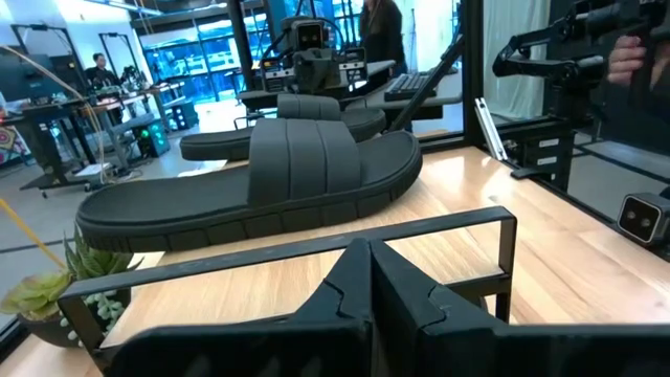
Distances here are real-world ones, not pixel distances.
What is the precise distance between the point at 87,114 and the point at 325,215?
447.0 centimetres

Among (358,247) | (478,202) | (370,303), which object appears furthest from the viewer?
(478,202)

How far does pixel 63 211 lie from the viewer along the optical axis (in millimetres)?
3259

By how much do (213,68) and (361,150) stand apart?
16.005 ft

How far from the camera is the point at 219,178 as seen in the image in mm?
263

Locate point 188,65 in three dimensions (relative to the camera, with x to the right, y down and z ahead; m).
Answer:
(-1.991, -1.693, 4.510)

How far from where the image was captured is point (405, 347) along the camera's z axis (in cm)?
7.1

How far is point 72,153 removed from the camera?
147.66 inches

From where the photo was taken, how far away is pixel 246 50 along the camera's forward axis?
1.182m

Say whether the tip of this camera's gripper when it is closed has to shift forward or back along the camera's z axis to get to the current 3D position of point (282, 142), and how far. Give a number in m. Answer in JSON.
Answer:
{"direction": "forward", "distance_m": 0.118}

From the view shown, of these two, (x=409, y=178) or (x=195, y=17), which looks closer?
(x=409, y=178)

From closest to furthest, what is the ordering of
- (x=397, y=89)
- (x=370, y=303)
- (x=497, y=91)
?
(x=370, y=303) < (x=397, y=89) < (x=497, y=91)

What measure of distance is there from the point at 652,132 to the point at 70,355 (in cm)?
320.8

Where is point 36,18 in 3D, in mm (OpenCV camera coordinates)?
(-3420, -1969, 3815)

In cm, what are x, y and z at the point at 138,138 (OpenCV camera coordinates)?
(-253.2, -67.7, 428.4)

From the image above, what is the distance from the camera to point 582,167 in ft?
8.165

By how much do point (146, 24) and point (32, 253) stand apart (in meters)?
3.200

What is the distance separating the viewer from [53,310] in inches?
13.31

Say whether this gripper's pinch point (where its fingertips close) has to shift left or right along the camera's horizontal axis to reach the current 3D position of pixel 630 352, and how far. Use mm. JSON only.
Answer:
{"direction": "right", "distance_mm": 21}

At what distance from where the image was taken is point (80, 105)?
3625mm

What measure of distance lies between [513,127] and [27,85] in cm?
446.1

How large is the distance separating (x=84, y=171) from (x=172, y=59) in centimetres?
181.4

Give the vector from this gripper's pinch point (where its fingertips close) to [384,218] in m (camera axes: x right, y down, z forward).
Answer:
(0.022, -0.001, 0.120)

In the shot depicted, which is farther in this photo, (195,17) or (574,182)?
(195,17)

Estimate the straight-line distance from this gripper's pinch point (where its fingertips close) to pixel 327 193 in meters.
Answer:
0.113

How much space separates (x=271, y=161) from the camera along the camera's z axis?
216 mm

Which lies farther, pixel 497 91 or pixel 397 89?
pixel 497 91
